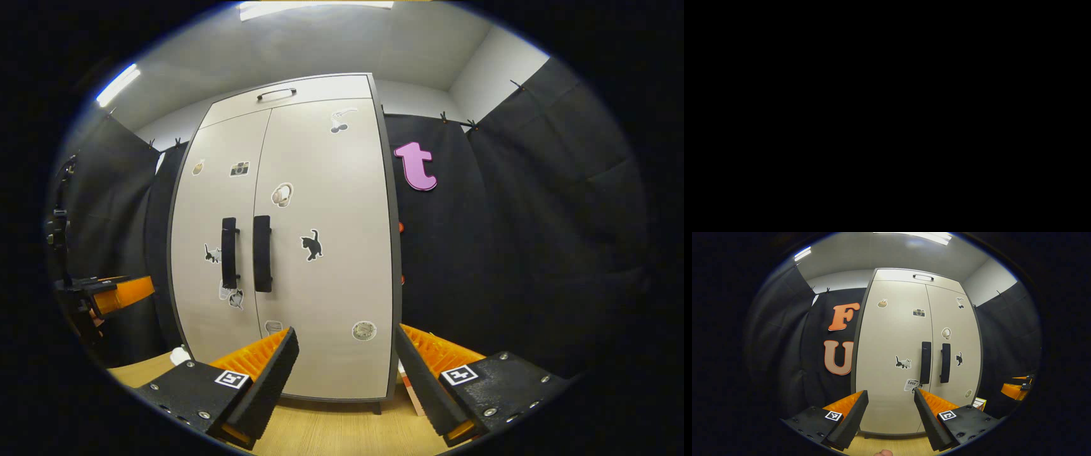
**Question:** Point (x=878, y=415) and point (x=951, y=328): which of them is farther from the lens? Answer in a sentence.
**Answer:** Point (x=951, y=328), it's more distant.

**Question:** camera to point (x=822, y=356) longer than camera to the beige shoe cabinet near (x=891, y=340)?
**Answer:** Yes.

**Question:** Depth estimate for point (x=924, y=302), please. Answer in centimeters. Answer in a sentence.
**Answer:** I'd estimate 37.7 centimeters.

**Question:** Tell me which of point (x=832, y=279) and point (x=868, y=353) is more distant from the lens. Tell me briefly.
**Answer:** point (x=832, y=279)

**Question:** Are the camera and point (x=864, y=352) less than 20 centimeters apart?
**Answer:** No.

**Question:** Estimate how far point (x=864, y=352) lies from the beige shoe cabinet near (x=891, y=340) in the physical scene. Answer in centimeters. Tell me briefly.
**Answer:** About 10.7 centimeters, straight-line.

